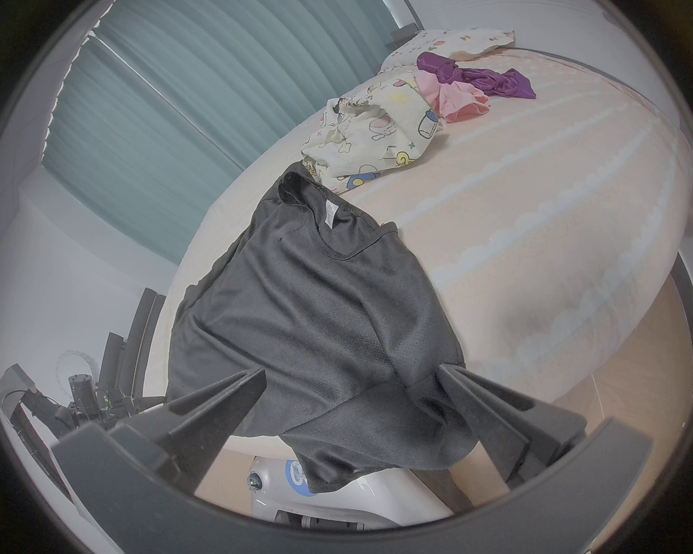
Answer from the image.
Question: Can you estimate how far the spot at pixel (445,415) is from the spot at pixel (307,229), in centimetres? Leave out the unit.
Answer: 24.8

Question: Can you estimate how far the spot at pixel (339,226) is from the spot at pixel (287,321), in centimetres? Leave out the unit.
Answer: 12.6

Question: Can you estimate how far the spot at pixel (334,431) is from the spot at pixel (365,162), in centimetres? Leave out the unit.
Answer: 27.2

